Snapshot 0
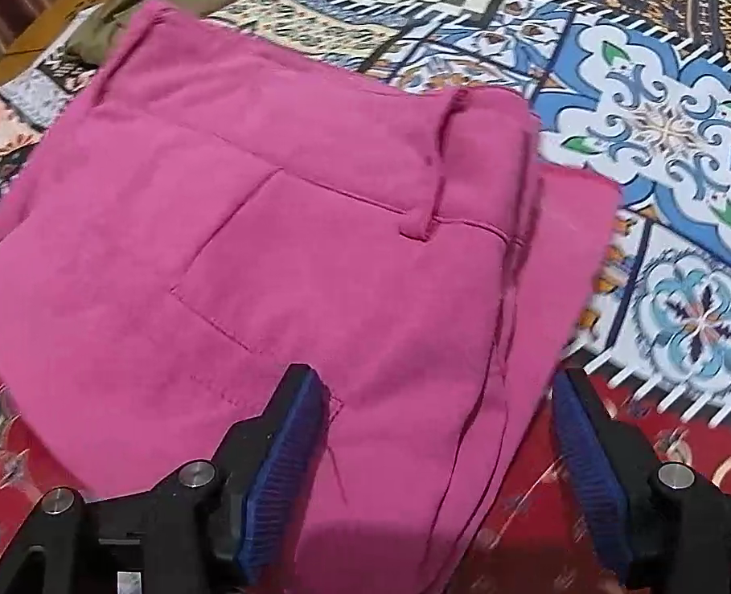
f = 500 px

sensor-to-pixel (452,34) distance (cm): 23.9
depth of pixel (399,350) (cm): 12.4
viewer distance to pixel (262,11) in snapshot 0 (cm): 27.1
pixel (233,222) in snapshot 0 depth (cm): 14.5
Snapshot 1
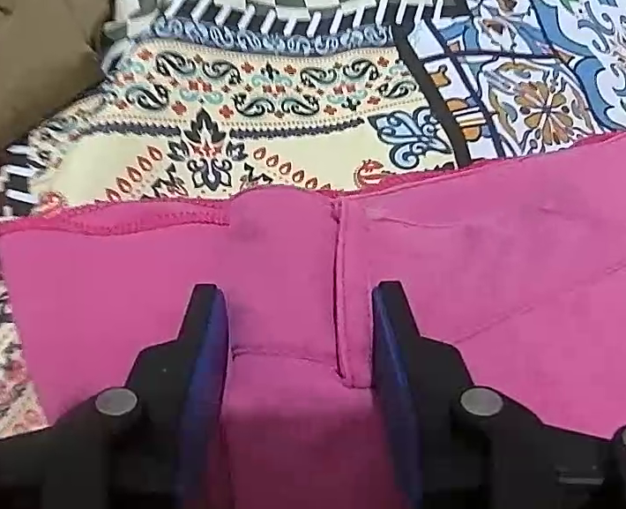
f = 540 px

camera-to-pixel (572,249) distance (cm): 14.6
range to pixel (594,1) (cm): 25.5
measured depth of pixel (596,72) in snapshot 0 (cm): 21.7
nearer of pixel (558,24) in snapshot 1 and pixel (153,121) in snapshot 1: pixel (153,121) in snapshot 1
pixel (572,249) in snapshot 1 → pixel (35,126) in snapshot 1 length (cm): 18.8
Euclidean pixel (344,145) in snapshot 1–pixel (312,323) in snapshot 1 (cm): 8.1
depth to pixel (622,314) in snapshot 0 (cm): 15.8
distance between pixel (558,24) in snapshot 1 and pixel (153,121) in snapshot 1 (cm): 20.9
